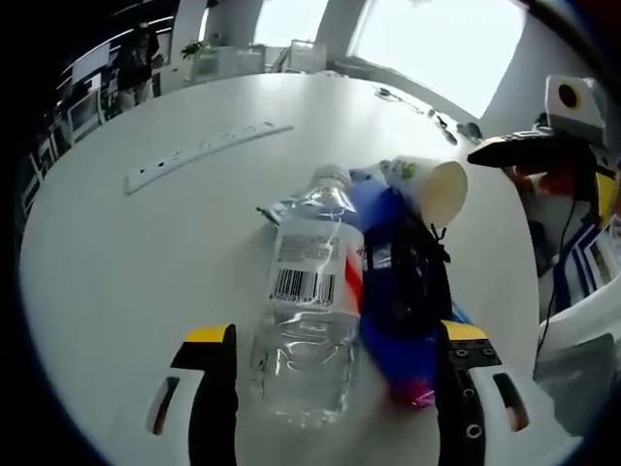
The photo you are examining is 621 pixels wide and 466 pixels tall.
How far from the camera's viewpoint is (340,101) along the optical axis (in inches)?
20.33

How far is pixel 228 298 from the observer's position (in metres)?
0.137

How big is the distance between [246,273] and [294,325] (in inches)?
3.31

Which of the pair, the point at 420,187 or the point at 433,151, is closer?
the point at 420,187

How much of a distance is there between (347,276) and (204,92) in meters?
0.680

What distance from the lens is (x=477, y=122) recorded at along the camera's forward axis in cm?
141.2

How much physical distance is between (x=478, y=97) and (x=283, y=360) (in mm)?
2388

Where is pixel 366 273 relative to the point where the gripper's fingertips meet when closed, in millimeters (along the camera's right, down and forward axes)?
(30, -25, 31)

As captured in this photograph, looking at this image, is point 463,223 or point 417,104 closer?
point 463,223

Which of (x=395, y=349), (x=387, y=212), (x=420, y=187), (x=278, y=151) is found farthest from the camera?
(x=278, y=151)

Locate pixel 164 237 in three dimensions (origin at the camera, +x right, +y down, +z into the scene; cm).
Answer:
(-15.6, -0.2, 14.7)

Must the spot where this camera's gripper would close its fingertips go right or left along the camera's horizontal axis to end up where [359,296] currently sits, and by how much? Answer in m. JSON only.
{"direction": "right", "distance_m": 0.017}

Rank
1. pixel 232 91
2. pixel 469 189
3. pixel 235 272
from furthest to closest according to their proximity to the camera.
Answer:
pixel 232 91, pixel 469 189, pixel 235 272

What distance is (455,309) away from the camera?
172mm

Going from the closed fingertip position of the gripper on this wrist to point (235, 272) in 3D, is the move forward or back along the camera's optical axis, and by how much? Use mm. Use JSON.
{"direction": "forward", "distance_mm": 26}

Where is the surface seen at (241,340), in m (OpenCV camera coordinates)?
(-0.062, 0.070, 0.121)

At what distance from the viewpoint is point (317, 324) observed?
0.086m

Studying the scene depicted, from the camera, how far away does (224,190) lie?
19.9 cm

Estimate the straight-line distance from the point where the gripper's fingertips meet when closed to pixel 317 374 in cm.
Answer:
4.3

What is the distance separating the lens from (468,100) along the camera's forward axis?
136.5 cm

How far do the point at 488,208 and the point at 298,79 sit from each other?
0.824 meters

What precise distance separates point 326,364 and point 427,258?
149mm

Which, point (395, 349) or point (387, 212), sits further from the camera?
point (387, 212)

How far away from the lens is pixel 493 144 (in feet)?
0.404

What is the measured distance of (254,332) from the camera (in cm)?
12.7

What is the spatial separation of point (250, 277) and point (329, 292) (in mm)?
86

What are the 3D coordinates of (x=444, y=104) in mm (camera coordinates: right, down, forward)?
(1195, -1408, 1560)
